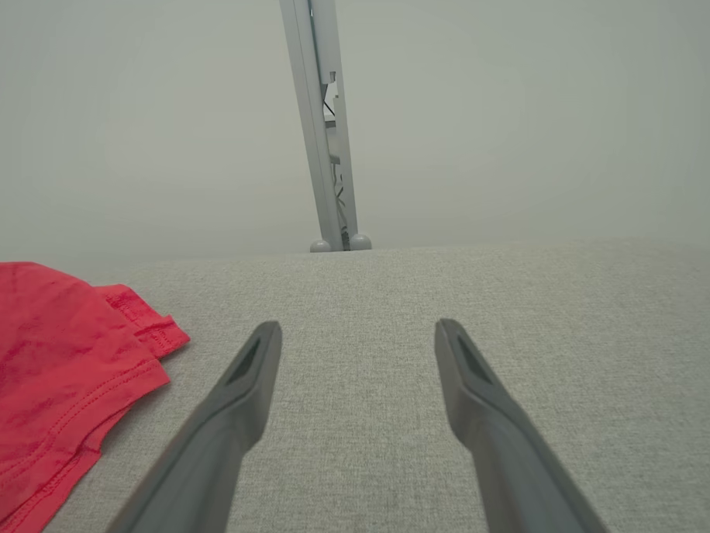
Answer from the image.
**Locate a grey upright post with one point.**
column 322, row 119

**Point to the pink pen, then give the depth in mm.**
I can't see the pink pen here.

